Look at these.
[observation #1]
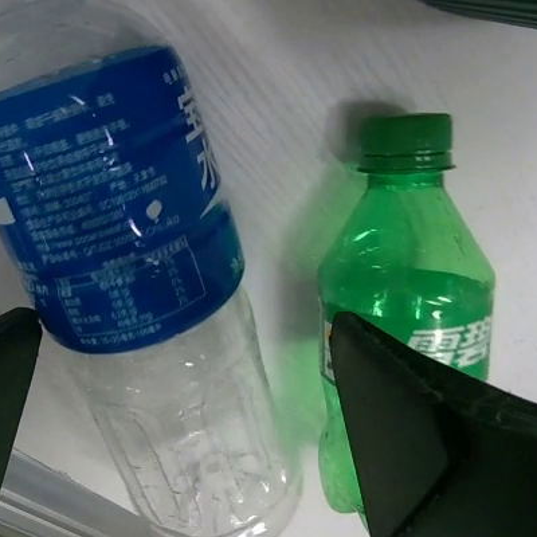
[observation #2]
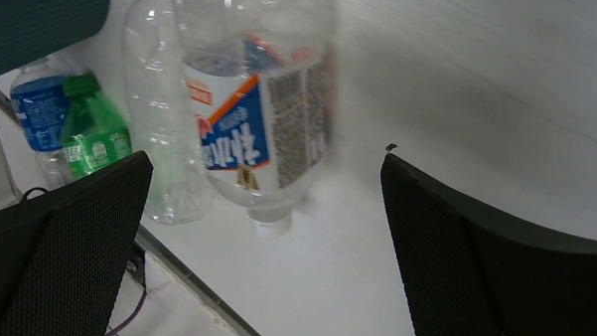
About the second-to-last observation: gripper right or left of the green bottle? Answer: left
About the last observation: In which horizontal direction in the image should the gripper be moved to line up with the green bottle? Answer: left
